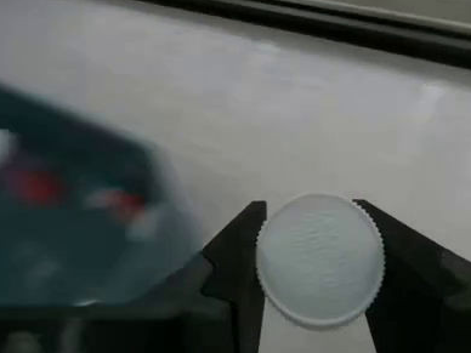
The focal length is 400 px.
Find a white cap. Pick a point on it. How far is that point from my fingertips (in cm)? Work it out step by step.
Where the fingertips would meet: pixel (315, 222), depth ≈ 10.9 cm
White cap: pixel (319, 245), depth ≈ 7.4 cm
Ahead = object depth − fingertip depth = 7.4 − 10.9 = -3.5 cm
Right of the fingertips ≈ -0.3 cm
Down from the fingertips ≈ -0.2 cm
Total distance = √(ahead² + right² + down²) = √((-3.5)² + (-0.3)² + (-0.2)²) = 3.5 cm
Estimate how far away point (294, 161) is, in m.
0.249
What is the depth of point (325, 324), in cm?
6.8
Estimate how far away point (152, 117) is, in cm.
30.1
